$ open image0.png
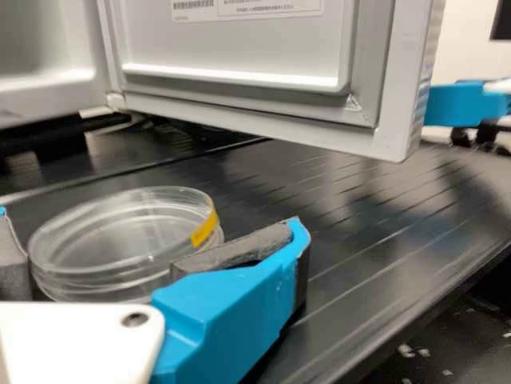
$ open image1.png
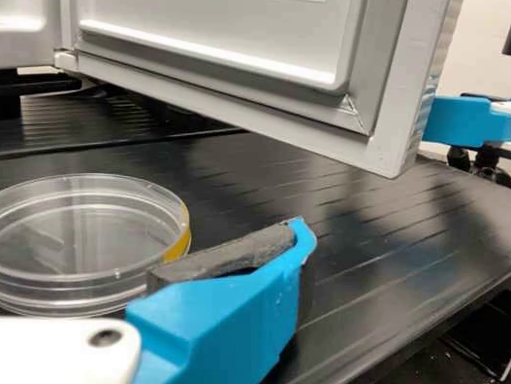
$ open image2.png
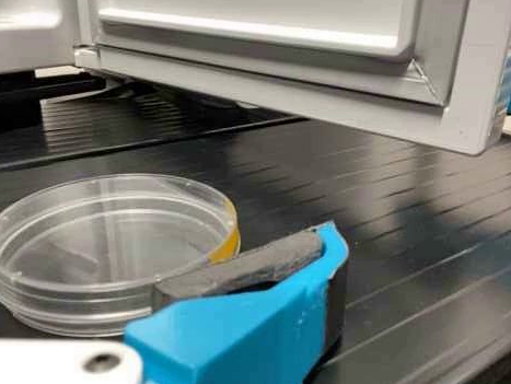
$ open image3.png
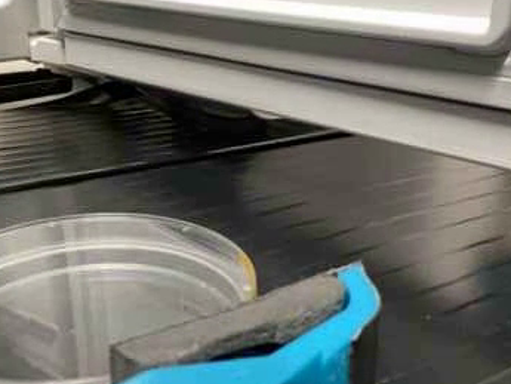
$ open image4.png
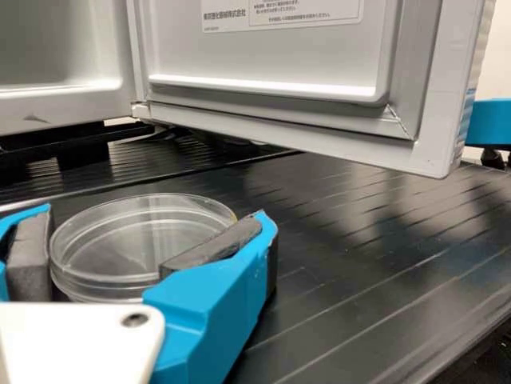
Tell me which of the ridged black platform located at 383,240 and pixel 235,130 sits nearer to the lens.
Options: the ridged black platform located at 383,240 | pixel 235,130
the ridged black platform located at 383,240
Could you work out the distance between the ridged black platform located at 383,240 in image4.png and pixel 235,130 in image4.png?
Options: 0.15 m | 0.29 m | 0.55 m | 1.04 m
0.15 m
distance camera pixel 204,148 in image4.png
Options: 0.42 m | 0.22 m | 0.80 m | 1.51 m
0.42 m
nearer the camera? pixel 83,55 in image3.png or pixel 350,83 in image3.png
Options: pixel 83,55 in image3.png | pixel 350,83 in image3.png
pixel 350,83 in image3.png
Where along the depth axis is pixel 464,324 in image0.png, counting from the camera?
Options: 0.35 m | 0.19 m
0.35 m
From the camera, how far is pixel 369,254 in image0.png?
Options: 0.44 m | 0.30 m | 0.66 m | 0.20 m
0.20 m
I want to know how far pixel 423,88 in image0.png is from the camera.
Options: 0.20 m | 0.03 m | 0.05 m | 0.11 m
0.20 m
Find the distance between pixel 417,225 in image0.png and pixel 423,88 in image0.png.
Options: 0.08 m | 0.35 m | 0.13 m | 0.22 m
0.08 m
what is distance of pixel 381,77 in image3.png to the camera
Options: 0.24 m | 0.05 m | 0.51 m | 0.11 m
0.24 m
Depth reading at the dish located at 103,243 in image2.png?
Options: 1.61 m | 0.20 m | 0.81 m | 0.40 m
0.20 m
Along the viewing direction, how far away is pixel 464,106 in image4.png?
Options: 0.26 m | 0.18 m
0.18 m
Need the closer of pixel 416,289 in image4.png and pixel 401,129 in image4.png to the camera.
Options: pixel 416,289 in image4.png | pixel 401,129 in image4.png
pixel 416,289 in image4.png
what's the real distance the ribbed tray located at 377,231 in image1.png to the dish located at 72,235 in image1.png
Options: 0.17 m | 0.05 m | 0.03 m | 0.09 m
0.17 m
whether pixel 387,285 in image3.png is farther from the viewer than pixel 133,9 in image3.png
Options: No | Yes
No
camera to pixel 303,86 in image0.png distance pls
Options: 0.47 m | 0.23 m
0.23 m
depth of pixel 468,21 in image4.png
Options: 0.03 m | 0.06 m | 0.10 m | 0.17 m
0.17 m
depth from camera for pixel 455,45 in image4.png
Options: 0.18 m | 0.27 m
0.18 m
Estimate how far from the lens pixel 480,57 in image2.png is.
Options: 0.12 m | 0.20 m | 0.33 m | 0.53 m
0.20 m
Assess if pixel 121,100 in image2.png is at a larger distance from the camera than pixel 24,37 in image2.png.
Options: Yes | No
Yes
